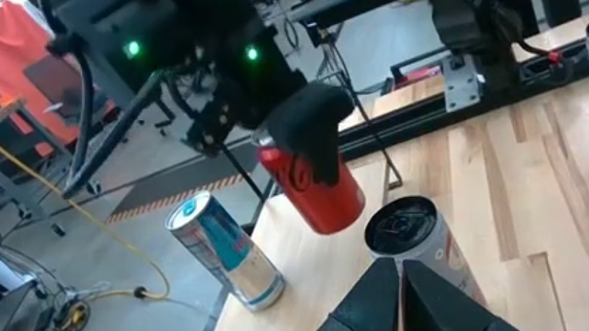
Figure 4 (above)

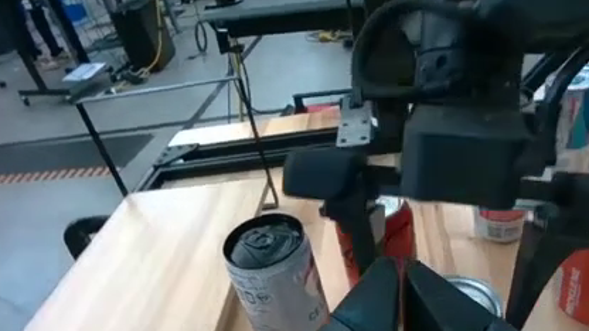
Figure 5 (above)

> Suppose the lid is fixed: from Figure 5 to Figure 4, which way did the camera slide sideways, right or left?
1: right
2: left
2
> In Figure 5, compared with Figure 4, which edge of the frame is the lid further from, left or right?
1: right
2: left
1
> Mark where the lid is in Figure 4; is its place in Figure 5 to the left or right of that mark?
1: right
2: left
2
